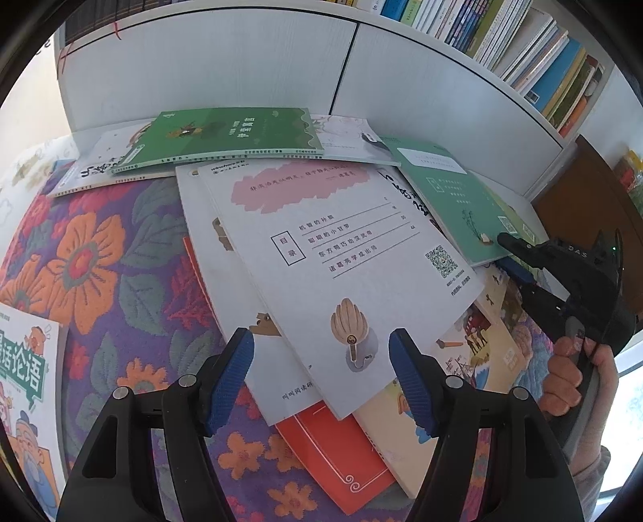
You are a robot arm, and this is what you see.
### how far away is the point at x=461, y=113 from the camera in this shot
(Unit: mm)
roughly 286 millimetres

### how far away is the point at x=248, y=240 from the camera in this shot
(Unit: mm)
roughly 162 millimetres

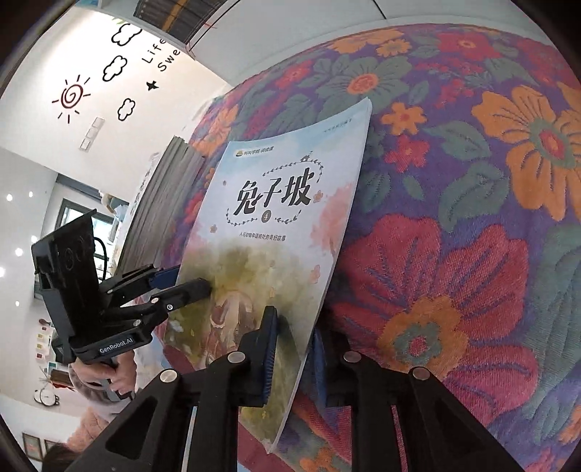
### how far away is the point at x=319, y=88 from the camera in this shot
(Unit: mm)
roughly 190 millimetres

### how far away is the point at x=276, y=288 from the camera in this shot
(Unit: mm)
roughly 143 millimetres

